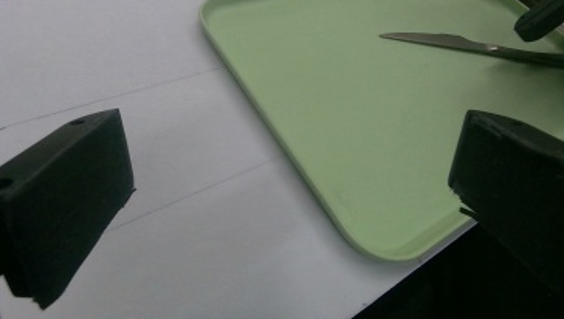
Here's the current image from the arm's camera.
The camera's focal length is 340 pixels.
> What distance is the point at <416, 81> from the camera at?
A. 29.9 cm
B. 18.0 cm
A. 29.9 cm
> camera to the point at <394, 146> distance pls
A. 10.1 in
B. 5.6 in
A. 10.1 in
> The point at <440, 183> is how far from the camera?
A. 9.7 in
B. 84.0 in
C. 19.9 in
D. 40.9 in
A. 9.7 in
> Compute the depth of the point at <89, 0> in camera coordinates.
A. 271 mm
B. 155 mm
A. 271 mm
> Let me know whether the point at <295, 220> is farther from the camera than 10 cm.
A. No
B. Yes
B. Yes
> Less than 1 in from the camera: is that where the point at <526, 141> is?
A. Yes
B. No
B. No
